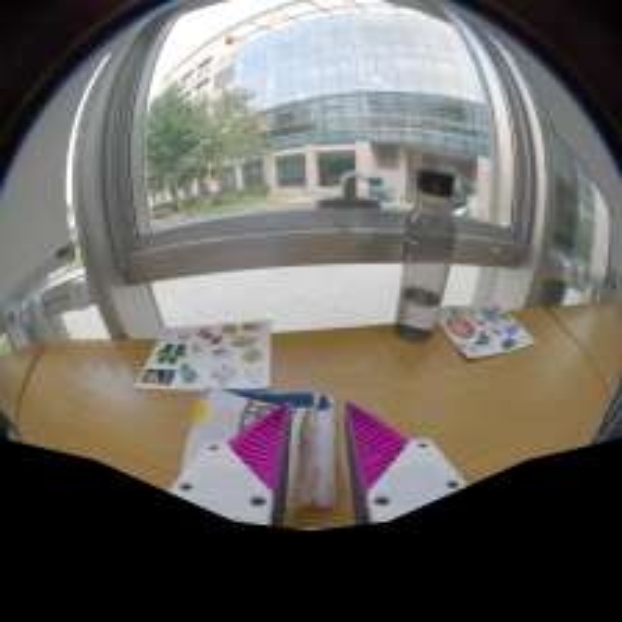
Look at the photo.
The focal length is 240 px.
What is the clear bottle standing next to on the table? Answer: The bottle is standing next to a sheet of colourful stickers or pictures, on its right.
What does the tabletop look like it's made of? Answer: Wood, or a wood-look laminate
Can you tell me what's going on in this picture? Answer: A gripper with magenta fingers reaches towards a packet on a wooden table by a window, with a bottle and two picture-covered sheets nearby and a glass-fronted building outside.
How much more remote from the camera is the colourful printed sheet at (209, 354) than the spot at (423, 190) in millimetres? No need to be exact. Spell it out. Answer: One hundred twenty-six millimetres
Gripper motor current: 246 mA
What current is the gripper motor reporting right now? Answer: 246 mA
